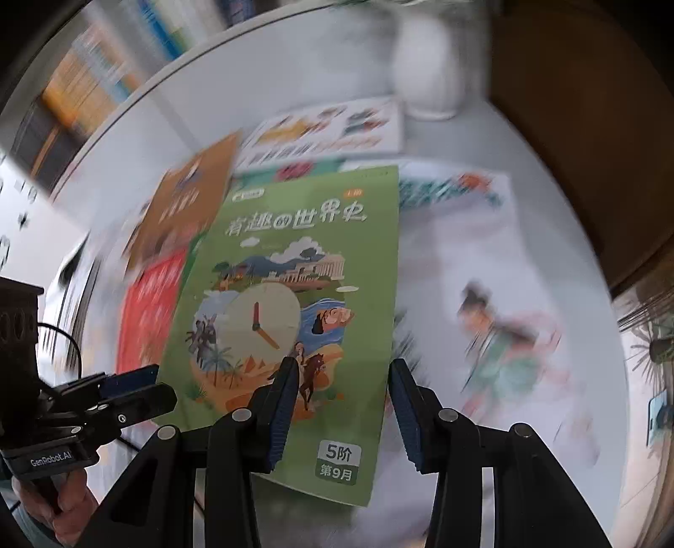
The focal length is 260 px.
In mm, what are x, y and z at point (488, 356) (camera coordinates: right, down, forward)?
(84, 34, 127)

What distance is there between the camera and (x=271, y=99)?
0.303 meters

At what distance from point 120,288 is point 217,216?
21.1 centimetres

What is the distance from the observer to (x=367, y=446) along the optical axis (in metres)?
0.102

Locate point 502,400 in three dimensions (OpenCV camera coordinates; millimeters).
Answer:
(90, 58, 116)

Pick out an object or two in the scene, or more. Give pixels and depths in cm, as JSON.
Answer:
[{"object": "green paperback", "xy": [294, 295], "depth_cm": 15.1}, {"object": "round white table", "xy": [527, 177], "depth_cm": 19.0}]

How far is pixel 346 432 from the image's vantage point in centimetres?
10.8

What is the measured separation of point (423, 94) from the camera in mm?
219

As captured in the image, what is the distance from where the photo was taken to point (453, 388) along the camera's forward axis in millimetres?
128

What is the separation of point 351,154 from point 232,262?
156 mm

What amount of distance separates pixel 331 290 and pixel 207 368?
9.5 cm

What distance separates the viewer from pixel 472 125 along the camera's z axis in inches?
9.18

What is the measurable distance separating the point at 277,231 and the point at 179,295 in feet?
0.387

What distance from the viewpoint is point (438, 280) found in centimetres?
15.1

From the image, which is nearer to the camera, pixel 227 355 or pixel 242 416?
pixel 242 416

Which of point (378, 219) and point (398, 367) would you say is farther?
point (378, 219)

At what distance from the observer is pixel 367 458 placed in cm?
10.0

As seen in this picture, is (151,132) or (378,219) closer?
(378,219)
